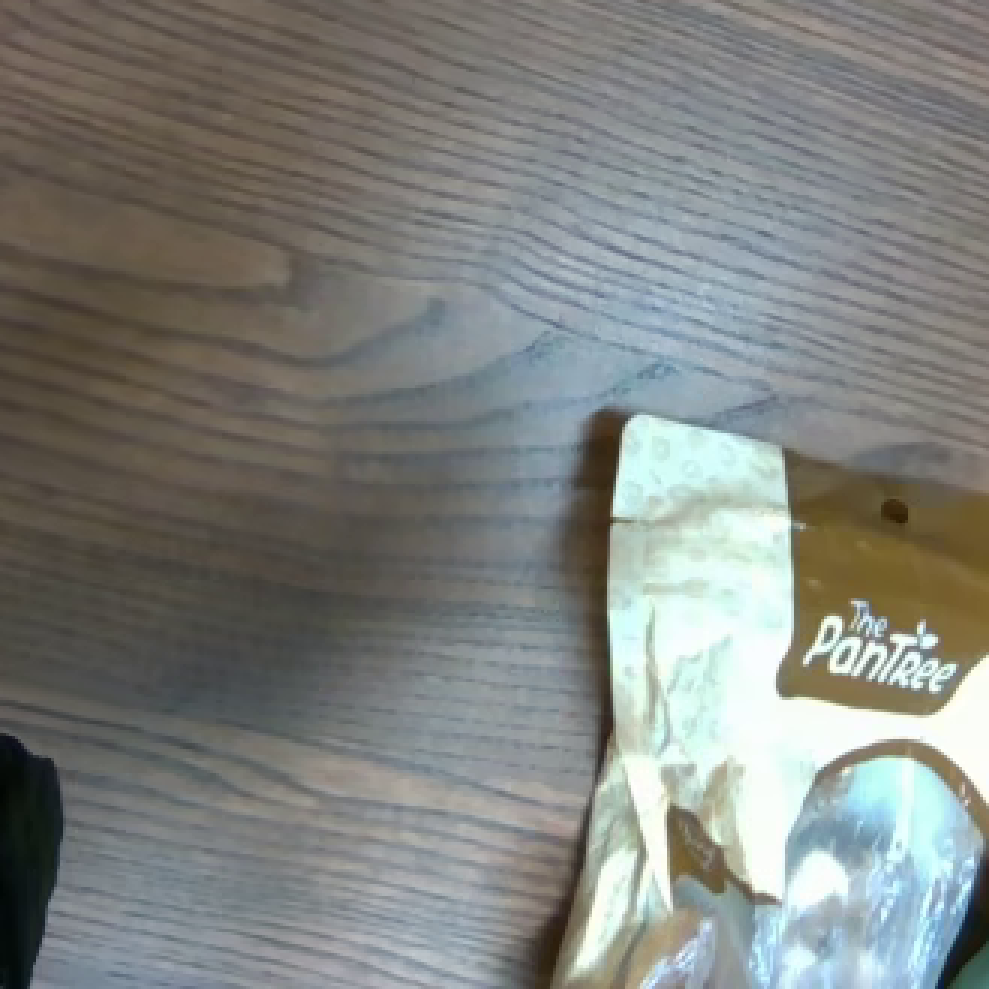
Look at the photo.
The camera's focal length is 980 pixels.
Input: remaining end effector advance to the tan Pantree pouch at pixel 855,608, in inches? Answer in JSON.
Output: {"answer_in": 4.9}
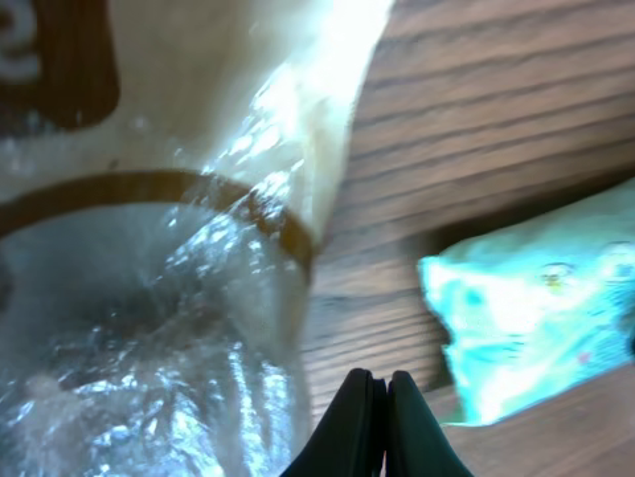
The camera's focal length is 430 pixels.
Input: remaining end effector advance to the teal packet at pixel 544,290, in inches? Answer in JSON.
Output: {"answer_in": 0.8}
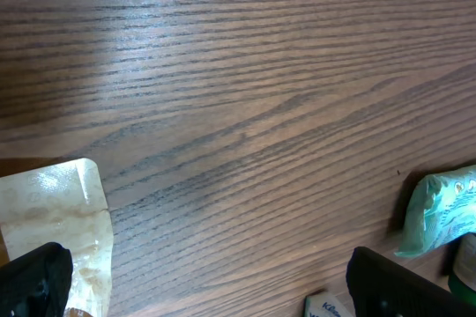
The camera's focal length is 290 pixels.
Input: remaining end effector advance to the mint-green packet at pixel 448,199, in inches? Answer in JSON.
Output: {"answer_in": 4.7}
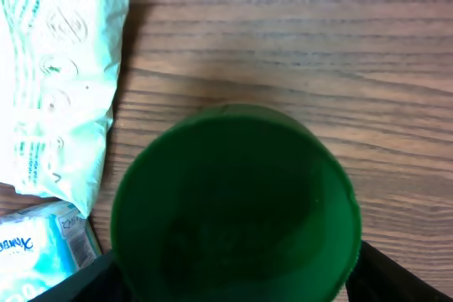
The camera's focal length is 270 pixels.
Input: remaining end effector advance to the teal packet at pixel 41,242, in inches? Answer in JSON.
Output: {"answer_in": 1.2}
